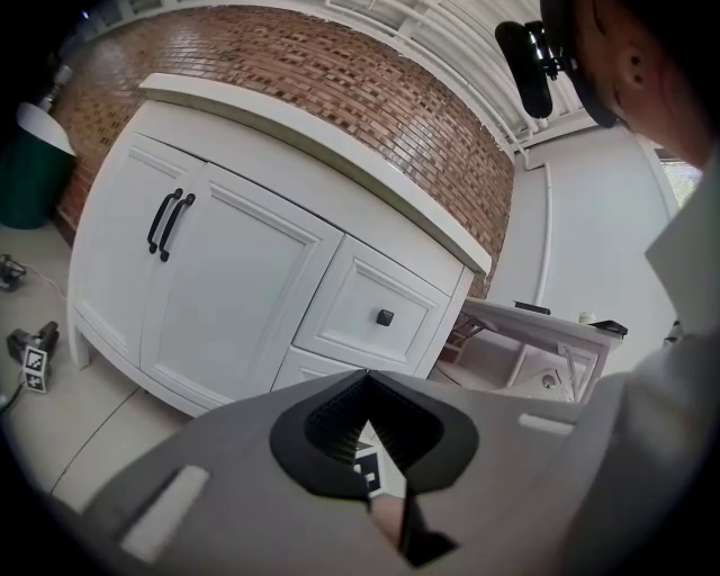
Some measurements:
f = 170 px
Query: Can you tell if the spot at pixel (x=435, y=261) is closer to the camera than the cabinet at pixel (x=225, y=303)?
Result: nope
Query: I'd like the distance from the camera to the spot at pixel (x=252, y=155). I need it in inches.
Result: approx. 9 in
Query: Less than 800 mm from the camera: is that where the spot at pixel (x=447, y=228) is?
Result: yep
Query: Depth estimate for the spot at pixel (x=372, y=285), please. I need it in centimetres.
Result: approx. 34 cm
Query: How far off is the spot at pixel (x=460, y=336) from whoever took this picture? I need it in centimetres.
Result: approx. 103 cm
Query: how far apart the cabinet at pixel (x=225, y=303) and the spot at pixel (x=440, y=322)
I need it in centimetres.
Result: approx. 47 cm
